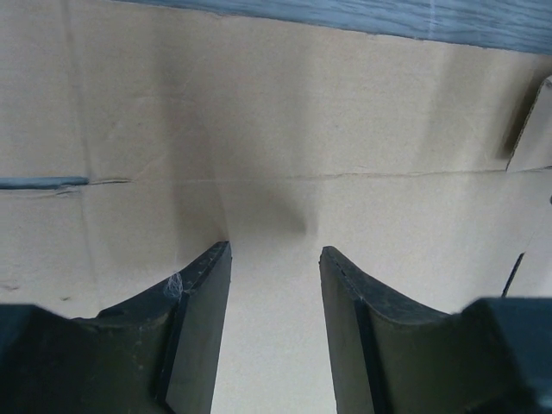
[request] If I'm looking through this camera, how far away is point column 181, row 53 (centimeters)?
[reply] 11.3
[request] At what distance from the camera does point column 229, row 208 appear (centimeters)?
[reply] 14.3
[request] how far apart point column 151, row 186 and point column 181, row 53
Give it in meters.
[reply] 0.049
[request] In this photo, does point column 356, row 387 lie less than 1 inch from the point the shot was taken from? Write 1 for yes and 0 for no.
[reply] 0
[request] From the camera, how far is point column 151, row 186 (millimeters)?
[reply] 128
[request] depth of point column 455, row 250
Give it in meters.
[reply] 0.203
